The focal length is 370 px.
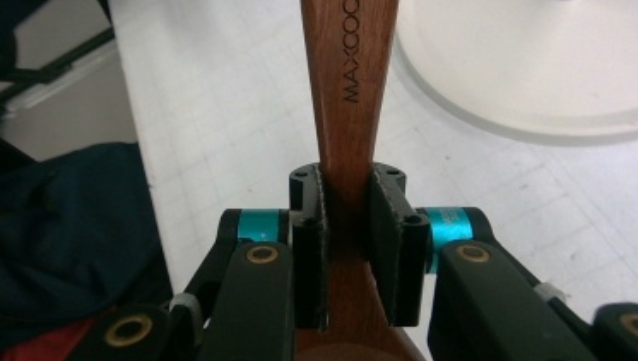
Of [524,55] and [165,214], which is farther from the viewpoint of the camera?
[165,214]

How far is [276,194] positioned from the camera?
250 mm

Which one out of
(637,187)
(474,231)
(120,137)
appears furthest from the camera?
(120,137)

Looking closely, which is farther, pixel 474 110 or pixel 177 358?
pixel 474 110

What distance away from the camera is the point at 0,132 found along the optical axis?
4.532 feet

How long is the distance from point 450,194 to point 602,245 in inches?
2.99

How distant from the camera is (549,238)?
0.197m

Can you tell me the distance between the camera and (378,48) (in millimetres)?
83

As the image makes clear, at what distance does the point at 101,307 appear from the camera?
32.6 cm

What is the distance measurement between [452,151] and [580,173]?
0.067 meters

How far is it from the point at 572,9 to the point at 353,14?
22.2cm

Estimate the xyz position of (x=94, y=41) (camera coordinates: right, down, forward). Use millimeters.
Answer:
(-850, -526, 1371)

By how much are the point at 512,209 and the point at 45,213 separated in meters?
0.434

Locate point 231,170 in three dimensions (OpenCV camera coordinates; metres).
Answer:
(-0.063, -0.007, 0.267)

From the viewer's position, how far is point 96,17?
4.749ft

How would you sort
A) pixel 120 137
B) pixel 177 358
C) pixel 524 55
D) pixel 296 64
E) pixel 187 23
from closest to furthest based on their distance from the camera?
pixel 177 358, pixel 524 55, pixel 296 64, pixel 187 23, pixel 120 137

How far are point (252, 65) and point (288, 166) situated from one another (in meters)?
0.100

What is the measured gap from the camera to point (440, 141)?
0.766 feet

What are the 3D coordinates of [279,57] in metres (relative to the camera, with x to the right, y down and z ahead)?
(-0.031, -0.098, 0.295)

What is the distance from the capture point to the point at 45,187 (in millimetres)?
407

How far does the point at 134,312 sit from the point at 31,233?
1.303 feet

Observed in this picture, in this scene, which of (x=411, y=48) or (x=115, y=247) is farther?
(x=115, y=247)

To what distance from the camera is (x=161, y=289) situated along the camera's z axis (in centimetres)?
35.2
